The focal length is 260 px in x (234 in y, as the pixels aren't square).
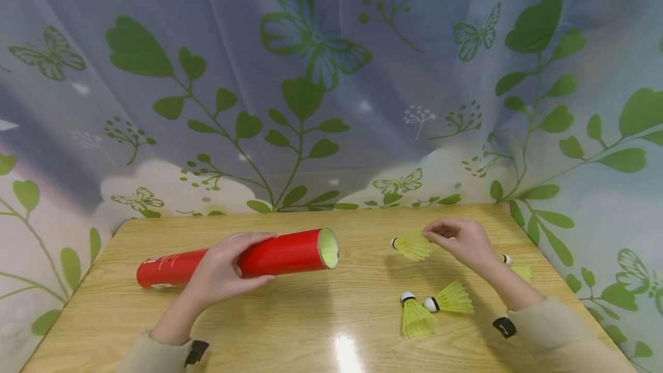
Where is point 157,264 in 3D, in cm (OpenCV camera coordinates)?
(-32.0, 16.0, 47.9)

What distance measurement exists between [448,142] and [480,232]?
8.33 inches

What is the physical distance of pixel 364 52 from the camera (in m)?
0.389

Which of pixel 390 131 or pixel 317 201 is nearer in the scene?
pixel 390 131

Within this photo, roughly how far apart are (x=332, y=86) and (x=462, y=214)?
512 millimetres

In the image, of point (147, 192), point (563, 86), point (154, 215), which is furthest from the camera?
point (154, 215)

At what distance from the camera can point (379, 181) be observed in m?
0.599

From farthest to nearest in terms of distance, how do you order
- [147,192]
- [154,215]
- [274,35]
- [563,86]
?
1. [154,215]
2. [147,192]
3. [563,86]
4. [274,35]

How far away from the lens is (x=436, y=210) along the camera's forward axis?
2.300 feet

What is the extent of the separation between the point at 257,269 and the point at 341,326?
0.204 meters

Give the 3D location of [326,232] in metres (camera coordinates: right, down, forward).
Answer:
(-0.007, 0.076, 0.388)

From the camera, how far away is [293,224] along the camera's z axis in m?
0.660

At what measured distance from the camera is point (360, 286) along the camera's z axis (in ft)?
1.747

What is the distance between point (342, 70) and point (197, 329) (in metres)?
0.557

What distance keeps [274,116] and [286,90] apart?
0.058 m

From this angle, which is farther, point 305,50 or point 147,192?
point 147,192

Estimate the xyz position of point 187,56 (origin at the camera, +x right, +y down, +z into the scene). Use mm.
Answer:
(-205, -205, 371)

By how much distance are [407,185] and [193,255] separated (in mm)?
473

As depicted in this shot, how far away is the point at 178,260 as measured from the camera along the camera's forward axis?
473 millimetres

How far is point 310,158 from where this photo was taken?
52.9 centimetres

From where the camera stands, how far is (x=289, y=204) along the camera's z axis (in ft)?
2.148

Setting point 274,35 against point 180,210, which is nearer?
point 274,35

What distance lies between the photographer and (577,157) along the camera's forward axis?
43.8cm
